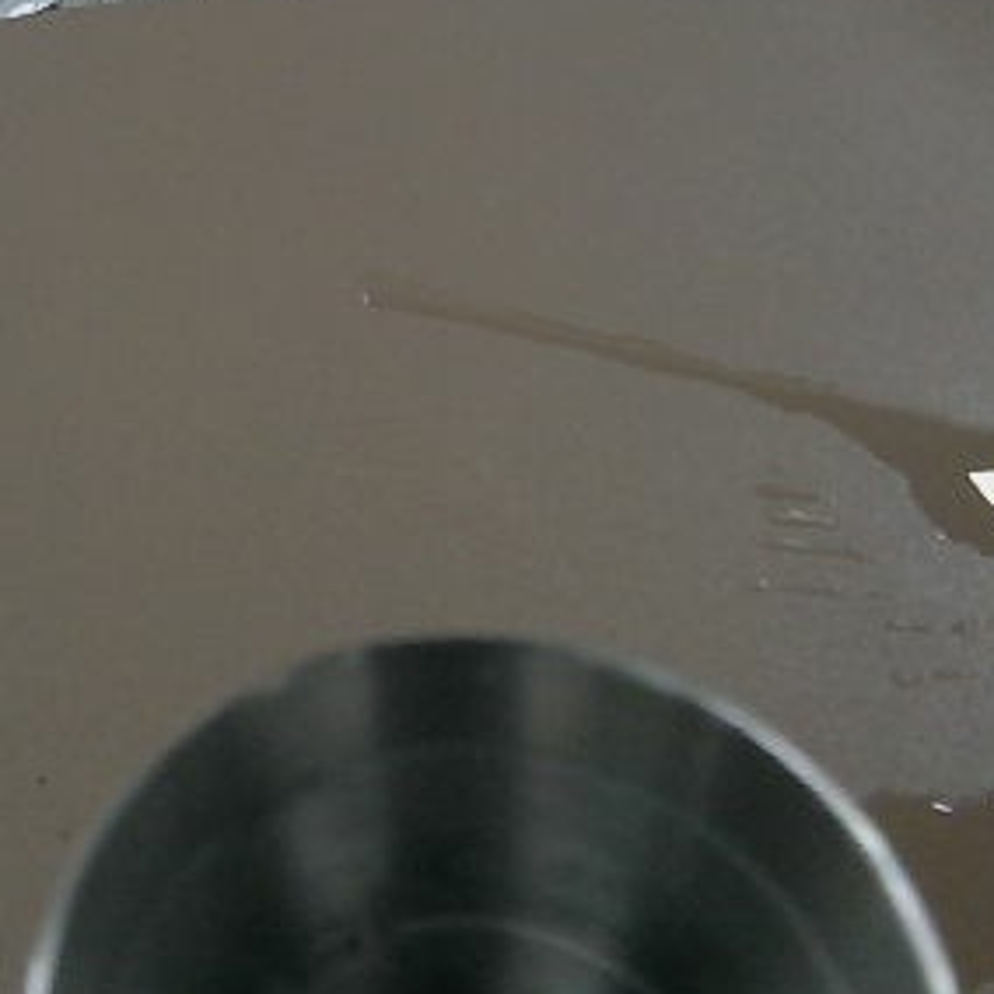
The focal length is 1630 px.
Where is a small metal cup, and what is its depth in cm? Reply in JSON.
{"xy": [484, 894], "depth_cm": 20.1}
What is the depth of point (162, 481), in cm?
28.1
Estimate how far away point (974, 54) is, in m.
0.36
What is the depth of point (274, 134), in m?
0.36
